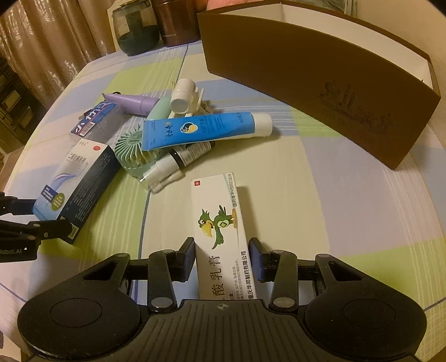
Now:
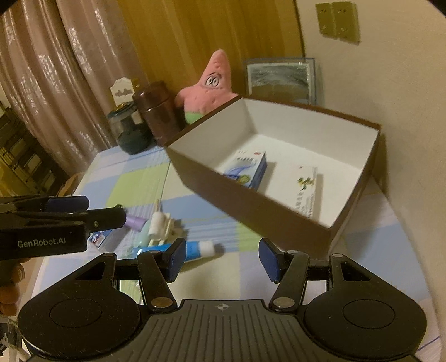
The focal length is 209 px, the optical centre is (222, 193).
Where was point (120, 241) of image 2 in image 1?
[117, 131]
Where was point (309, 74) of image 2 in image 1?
[347, 5]
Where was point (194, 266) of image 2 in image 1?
[239, 149]
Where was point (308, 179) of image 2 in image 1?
hidden
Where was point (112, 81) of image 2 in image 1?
[108, 4]
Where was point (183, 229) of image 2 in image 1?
[214, 109]
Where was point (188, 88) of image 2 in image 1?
out of view
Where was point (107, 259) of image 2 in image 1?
on the gripper
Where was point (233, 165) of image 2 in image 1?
hidden
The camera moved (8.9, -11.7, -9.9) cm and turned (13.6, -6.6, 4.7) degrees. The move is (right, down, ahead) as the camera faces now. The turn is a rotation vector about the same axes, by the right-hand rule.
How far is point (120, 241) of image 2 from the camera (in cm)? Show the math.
In image 1: (117, 131)
Lens distortion: too large to triangulate
Estimated depth: about 40.8 cm
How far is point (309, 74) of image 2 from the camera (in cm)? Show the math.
In image 1: (347, 5)
Lens distortion: too large to triangulate
Estimated depth: about 46.6 cm
